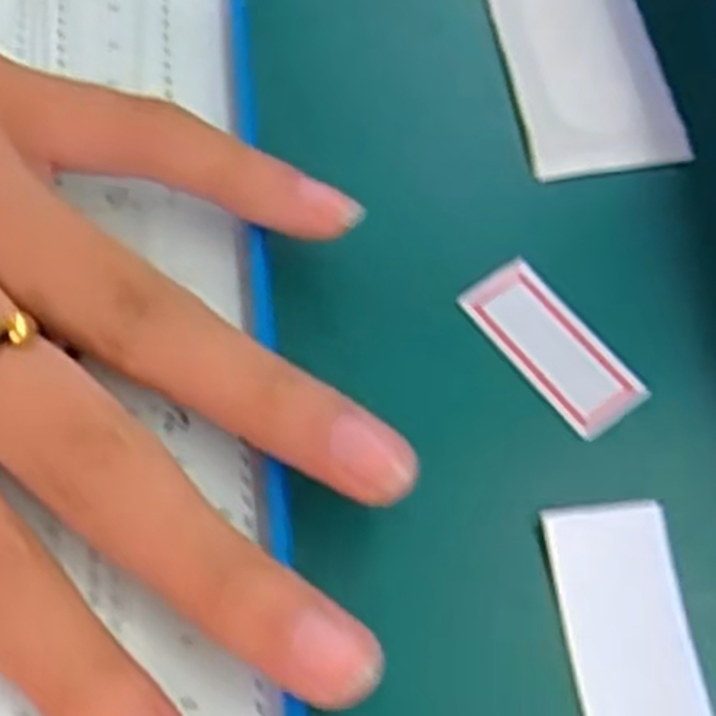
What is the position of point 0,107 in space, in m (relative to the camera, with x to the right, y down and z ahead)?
(-0.064, -0.045, 0.185)

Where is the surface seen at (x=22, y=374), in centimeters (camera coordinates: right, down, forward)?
(-5.3, 0.3, 16.3)

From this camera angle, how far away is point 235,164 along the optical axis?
187 mm

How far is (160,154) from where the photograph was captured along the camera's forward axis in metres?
0.187

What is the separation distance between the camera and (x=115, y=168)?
191 millimetres

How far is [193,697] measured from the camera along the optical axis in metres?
0.163

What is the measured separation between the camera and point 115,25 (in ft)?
0.742

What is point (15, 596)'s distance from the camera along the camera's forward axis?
0.155m

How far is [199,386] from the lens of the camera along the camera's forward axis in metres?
0.170

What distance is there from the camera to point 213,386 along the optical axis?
16.9 cm

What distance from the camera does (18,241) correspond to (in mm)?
174

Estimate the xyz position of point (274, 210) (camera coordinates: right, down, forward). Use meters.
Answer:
(-0.015, -0.026, 0.187)
